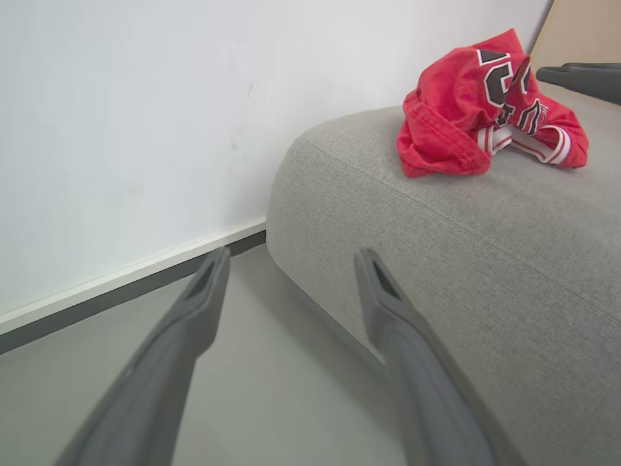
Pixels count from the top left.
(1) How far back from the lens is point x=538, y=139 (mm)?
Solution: 402 mm
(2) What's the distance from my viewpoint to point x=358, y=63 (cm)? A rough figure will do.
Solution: 65 cm
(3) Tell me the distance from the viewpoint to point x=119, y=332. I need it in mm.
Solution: 491 mm
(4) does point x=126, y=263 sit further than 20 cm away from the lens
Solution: yes
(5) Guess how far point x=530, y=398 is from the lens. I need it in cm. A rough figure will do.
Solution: 29 cm
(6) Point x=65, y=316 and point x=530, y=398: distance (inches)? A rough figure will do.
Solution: 25 in
